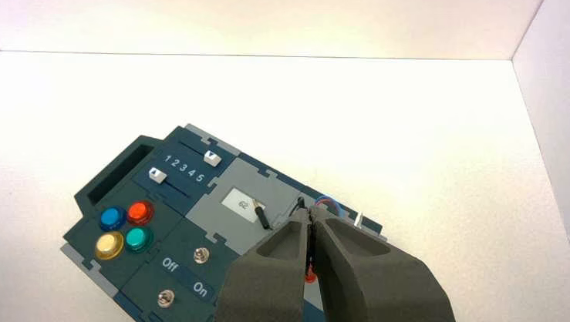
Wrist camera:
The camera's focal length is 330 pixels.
How far is the greyer-white knob seen at (158,176) from the point at (496,92) (mm)? Leave out the unit.
554
Need depth of the point at (496,92) from the camera. Answer in mm. Leave out the unit.
550
What is the distance between the camera and the point at (377,83) (mm)? Leave out the unit.
591
Camera distance of the greyer-white knob seen at (158,176) (mm)? Leave out the unit.
408
